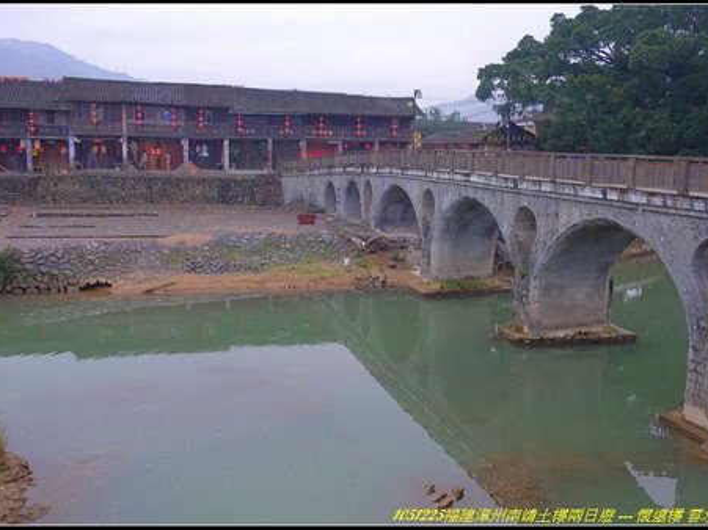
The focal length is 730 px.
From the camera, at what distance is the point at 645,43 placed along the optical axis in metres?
43.5

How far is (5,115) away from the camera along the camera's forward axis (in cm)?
5757

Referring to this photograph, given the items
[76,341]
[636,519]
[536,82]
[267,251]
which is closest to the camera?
[636,519]

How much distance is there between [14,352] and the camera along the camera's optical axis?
1146 inches

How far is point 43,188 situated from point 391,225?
88.4 ft

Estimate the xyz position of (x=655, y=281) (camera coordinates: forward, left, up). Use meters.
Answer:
(41.01, -17.33, -0.95)

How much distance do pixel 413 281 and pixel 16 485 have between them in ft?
80.5

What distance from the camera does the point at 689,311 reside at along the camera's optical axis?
63.7 ft

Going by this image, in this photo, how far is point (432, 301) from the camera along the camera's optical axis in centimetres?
3607

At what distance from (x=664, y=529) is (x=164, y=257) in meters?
31.4

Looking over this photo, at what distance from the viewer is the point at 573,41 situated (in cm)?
5096

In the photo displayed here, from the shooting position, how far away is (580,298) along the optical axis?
93.4ft

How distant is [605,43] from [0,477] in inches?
1818

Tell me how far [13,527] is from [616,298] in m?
30.6

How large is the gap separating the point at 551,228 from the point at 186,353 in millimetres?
14873

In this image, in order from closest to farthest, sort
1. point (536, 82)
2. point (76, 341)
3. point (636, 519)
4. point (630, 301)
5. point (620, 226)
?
point (636, 519) < point (620, 226) < point (76, 341) < point (630, 301) < point (536, 82)

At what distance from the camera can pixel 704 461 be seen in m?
17.8

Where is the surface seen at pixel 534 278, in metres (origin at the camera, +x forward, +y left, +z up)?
(27.64, -6.94, -0.51)

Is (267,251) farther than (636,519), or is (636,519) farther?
(267,251)

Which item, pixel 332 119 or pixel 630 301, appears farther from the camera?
pixel 332 119

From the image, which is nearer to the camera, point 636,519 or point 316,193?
point 636,519

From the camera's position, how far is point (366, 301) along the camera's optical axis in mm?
36796

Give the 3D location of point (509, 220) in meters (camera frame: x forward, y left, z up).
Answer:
(29.28, -6.32, 1.82)
